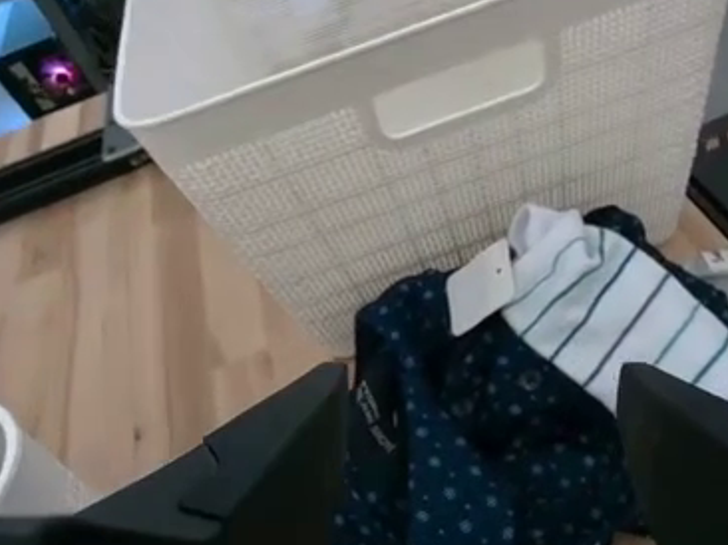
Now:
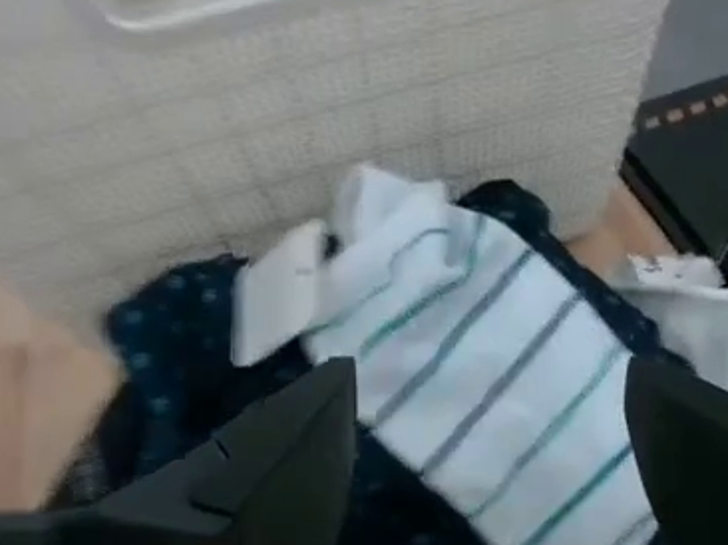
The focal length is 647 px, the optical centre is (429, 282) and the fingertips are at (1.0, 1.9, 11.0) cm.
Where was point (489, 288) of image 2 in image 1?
[614, 271]
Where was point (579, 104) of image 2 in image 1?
[656, 151]
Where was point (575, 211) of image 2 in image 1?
[659, 223]
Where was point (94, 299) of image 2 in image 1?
[338, 307]
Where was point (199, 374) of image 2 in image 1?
[428, 343]
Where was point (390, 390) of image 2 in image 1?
[561, 338]
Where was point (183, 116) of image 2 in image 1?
[413, 184]
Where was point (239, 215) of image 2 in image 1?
[432, 244]
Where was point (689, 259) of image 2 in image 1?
out of view
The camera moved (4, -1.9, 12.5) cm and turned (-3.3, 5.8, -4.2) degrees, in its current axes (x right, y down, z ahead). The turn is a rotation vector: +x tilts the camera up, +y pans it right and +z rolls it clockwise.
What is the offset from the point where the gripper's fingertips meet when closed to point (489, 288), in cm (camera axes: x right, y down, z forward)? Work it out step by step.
In image 1: (614, 271)
Lens distortion: small
Corrected for the turn = (614, 271) rotated by (3.3, -5.8, 4.2) degrees = (547, 245)
Disparity in x = 547 - 489 = 58 px
Pixels from centre = 547 - 429 = 118 px
Depth = (focal length * move right - pixels from centre * move ahead) / disparity = (647 * 4 - 118 * 12.5) / 58 = (2588 - 1475) / 58 = 1113 / 58 = 19.2 cm
Right of the camera = (x - centre x) * depth / focal length = (489 - 429) * 19.2 / 647 = 1.8 cm
Down from the camera = (y - centre y) * depth / focal length = (288 - 282) * 19.2 / 647 = 0.2 cm
From the fingertips = (right, down, depth) - fingertips = (1.8, 0.2, 19.2) - (1.0, 1.9, 11.0) = (0.8, -1.7, 8.2) cm
Between the fingers? no
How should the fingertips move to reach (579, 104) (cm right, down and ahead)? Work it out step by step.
In image 1: (656, 151)
Lens distortion: small
Corrected for the turn = (656, 151) rotated by (3.3, -5.8, 4.2) degrees = (597, 131)
Disparity in y = 131 - 104 = 27 px
Pixels from centre = 131 - 282 = -151 px
Depth = (focal length * move down - pixels from centre * move ahead) / disparity = (647 * (-1.9) - (-151) * 12.5) / 27 = (-1229.3 - (-1887.5)) / 27 = 658.2 / 27 = 24.4 cm
Right of the camera = (x - centre x) * depth / focal length = (579 - 429) * 24.4 / 647 = 5.7 cm
Down from the camera = (y - centre y) * depth / focal length = (104 - 282) * 24.4 / 647 = -6.7 cm
From the fingertips = (right, down, depth) - fingertips = (5.7, -6.7, 24.4) - (1.0, 1.9, 11.0) = (4.7, -8.6, 13.4) cm
Between the fingers? no
